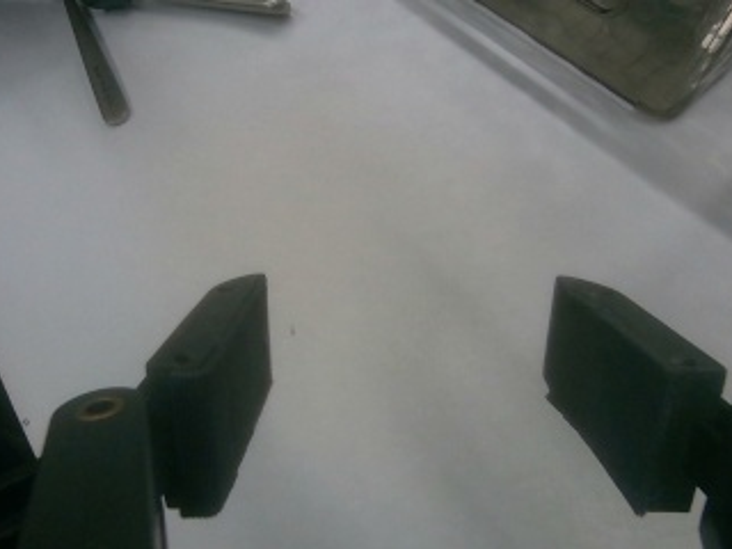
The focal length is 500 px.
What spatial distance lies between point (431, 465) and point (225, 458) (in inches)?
4.10

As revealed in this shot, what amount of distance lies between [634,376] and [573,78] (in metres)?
0.173

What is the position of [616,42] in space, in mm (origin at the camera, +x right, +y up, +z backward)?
(93, 86, -184)

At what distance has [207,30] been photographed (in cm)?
25.2

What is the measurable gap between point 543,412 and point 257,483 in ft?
0.323

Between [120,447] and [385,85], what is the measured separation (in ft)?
0.651

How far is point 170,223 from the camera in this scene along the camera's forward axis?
21.1 centimetres

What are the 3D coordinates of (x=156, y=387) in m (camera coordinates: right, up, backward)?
(-0.028, -0.015, -0.067)

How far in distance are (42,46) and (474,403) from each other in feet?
0.936

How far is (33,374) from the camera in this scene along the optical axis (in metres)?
0.193

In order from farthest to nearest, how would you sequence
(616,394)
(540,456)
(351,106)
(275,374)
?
(351,106), (275,374), (540,456), (616,394)

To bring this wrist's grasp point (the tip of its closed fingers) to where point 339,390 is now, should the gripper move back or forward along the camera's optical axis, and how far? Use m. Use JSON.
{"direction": "forward", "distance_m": 0.063}

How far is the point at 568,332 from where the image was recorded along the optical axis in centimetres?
9.3

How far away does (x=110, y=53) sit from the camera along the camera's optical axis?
0.837ft

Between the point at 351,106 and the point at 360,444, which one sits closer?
the point at 360,444

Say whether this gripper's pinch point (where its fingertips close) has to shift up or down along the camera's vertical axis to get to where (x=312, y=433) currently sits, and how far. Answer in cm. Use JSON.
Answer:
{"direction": "down", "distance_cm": 4.6}

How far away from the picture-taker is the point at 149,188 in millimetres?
219

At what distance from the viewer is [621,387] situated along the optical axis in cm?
7.8

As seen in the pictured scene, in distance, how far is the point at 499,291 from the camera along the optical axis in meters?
0.180

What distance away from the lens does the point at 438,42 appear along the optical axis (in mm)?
228

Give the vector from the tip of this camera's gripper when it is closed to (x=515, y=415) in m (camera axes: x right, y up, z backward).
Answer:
(0.041, -0.038, -0.052)

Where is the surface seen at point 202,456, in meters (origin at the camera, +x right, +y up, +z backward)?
(-0.023, -0.025, -0.069)

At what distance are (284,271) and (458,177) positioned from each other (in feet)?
0.259

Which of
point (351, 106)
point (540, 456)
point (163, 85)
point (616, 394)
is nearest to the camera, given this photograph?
point (616, 394)

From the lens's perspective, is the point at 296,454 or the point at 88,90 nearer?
the point at 296,454

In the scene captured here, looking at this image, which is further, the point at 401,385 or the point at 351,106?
the point at 351,106

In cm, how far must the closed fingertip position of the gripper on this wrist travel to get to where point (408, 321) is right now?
6.9
